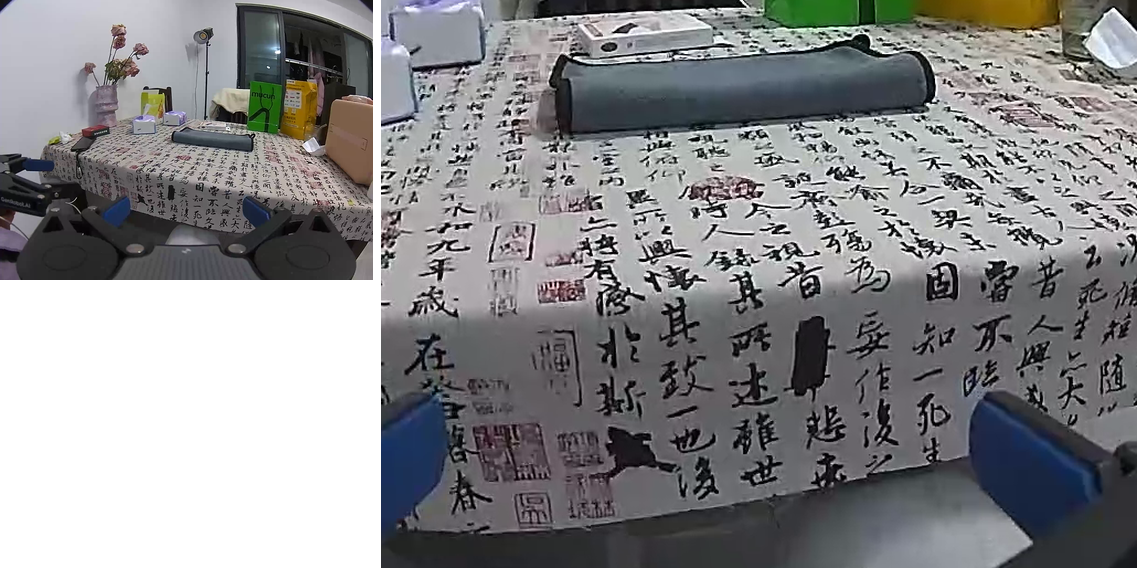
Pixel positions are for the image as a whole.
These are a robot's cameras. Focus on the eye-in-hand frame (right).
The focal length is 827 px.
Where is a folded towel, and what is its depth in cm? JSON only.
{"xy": [744, 94], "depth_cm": 60.1}
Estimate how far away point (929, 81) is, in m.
0.623
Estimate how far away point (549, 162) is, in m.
0.532
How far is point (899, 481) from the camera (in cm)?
41.4
